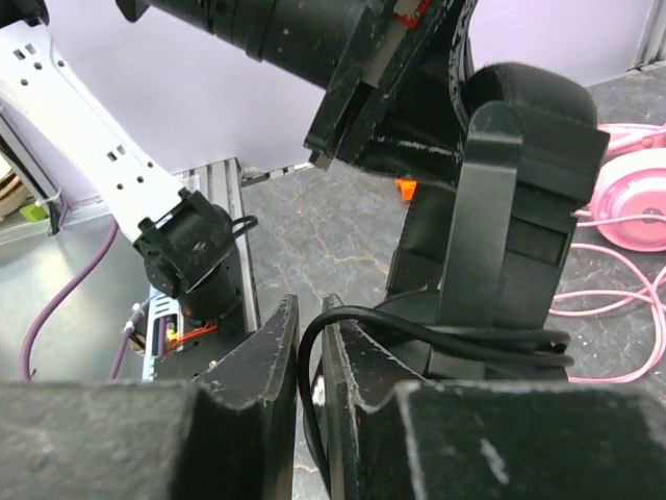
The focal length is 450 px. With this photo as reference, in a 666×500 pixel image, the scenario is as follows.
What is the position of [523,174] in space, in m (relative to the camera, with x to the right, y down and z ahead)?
(0.051, -0.020, 0.121)

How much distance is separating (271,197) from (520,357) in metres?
0.565

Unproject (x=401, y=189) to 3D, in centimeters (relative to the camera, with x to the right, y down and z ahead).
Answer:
(9.0, -8.0, 60.1)

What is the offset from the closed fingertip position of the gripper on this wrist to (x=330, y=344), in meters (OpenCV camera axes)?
(0.007, 0.005, -0.045)

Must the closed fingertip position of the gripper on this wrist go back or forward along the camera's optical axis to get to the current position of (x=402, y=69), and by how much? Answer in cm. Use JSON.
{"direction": "forward", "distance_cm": 2.6}

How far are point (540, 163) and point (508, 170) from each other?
0.056ft

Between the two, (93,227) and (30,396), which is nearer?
(30,396)

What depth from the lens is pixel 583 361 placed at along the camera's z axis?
40.4cm

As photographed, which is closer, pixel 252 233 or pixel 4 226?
pixel 252 233

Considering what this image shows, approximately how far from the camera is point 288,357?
102 mm

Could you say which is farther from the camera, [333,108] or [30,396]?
[333,108]

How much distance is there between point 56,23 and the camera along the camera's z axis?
1.813ft

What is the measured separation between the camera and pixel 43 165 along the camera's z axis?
662 mm

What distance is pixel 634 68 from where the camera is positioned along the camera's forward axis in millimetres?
791

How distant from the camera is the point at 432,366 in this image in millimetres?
114

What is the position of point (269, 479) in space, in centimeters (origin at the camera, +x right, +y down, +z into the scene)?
(-1.0, 3.6, 7.0)

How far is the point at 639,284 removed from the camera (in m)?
0.449

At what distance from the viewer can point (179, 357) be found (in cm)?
47.0

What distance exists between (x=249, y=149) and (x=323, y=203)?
20.0 centimetres

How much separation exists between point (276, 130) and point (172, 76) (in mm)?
175

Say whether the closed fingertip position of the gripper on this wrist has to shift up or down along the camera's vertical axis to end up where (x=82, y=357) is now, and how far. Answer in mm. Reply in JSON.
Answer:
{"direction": "down", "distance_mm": 105}

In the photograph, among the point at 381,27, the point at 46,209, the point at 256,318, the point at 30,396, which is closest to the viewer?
the point at 30,396

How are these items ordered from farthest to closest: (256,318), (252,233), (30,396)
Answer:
(252,233), (256,318), (30,396)

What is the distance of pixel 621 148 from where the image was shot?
463 mm

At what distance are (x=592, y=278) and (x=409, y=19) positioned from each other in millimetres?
402

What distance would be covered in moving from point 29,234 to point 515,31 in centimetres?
82.4

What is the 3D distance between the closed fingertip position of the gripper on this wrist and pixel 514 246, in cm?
6.5
